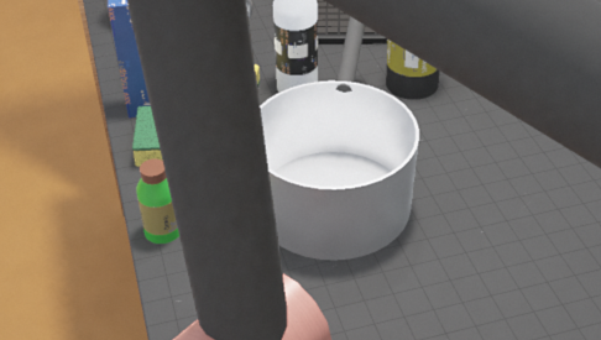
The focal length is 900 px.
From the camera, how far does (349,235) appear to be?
102.2 cm

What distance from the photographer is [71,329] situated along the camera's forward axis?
5.931 ft

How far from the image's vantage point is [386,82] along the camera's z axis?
51.22 inches

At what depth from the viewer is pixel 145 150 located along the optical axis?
116.4 cm

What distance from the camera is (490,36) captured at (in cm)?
48.3

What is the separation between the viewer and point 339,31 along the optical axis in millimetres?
1393

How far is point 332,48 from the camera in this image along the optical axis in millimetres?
1382

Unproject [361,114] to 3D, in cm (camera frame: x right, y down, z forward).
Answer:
(7.8, -7.1, 113.9)

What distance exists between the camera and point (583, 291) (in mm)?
1005

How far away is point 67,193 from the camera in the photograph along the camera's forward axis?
2115 mm
